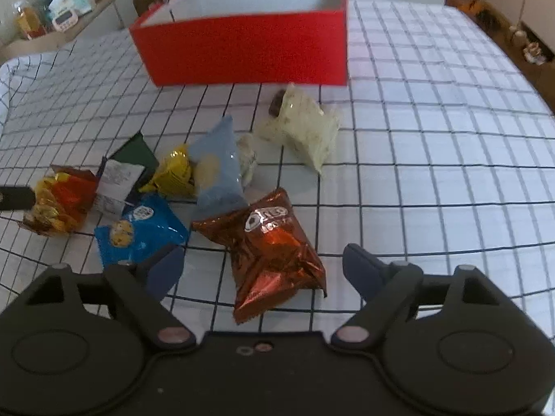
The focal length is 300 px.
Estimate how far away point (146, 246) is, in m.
0.24
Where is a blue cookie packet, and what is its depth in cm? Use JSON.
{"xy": [150, 226], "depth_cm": 24.6}
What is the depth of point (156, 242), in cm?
24.6
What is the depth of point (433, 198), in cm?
25.3
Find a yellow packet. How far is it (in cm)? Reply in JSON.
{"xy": [172, 180], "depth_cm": 27.1}
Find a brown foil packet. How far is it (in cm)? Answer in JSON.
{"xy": [274, 260], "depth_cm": 19.8}
